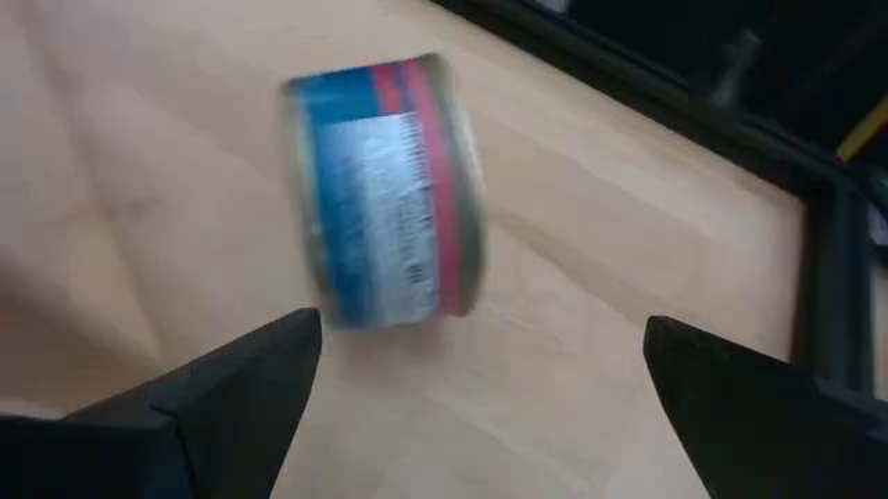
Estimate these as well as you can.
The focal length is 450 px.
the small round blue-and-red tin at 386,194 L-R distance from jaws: Left by 2.5 cm
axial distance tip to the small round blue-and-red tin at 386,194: 1.0 cm
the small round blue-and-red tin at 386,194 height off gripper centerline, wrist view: Up by 3.1 cm
